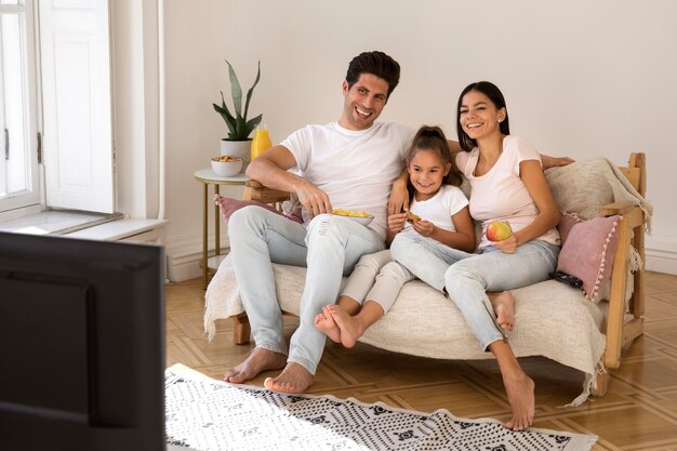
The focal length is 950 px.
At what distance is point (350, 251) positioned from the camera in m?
3.31

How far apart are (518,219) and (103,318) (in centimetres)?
257

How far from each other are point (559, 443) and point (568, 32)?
2.75m

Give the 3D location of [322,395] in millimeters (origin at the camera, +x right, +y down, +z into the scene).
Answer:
(-52, 560, 3121)

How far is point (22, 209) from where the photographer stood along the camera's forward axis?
14.2 ft

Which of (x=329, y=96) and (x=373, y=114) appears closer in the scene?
(x=373, y=114)

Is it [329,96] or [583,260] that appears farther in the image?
[329,96]

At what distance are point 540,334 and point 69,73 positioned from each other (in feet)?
8.17

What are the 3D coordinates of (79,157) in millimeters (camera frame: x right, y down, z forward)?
(-1199, -315, 4383)

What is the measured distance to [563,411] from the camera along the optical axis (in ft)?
9.91

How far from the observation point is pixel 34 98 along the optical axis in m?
4.32

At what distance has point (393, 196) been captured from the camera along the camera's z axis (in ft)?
11.5

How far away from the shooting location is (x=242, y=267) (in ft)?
11.0

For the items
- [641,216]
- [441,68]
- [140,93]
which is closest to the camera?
[641,216]

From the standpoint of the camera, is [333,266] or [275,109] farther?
[275,109]

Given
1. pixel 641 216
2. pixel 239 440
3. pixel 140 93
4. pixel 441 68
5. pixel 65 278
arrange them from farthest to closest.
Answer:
pixel 441 68
pixel 140 93
pixel 641 216
pixel 239 440
pixel 65 278

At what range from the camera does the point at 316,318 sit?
3061mm

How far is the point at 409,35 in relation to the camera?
5.18m

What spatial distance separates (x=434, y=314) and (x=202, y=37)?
2.19 m

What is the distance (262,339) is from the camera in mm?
3332

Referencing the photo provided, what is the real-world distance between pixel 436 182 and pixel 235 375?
1004mm

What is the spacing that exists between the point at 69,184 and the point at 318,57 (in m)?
1.55

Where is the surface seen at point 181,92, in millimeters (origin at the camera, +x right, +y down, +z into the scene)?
(-759, -642, 4566)
